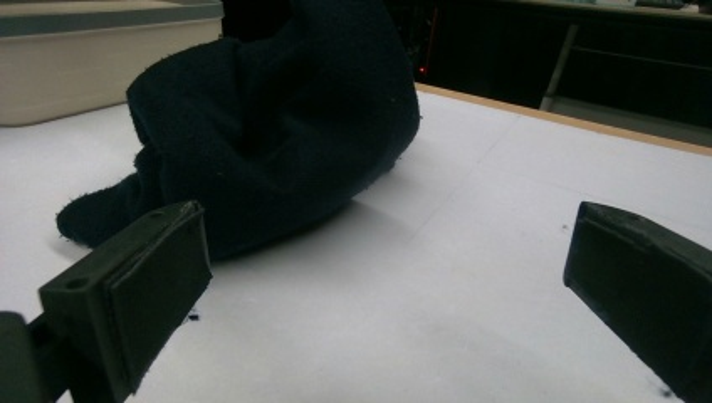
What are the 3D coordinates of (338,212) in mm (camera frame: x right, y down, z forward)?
(-11, 7, 239)

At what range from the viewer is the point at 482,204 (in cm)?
25.6

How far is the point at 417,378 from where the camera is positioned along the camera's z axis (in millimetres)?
146

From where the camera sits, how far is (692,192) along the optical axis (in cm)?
28.9

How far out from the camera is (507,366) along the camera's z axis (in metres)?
0.153

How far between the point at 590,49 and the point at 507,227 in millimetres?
1490

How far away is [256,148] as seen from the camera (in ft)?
0.643

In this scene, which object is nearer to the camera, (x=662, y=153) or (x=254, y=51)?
(x=254, y=51)

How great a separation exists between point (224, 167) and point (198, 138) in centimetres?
1.9

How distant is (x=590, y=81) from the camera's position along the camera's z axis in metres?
1.413

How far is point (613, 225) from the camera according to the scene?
3.07 inches

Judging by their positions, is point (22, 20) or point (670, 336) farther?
point (22, 20)

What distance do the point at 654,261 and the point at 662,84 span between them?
1676mm

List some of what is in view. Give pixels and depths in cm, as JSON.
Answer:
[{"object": "beige bin", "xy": [93, 68], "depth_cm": 34.7}, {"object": "cloth", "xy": [277, 126], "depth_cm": 19.1}]

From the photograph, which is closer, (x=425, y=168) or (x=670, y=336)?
(x=670, y=336)

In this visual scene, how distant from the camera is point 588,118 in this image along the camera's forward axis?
1466 mm

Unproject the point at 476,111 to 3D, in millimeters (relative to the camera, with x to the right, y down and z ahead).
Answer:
(140, -104, 422)

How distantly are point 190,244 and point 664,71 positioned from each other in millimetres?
1714
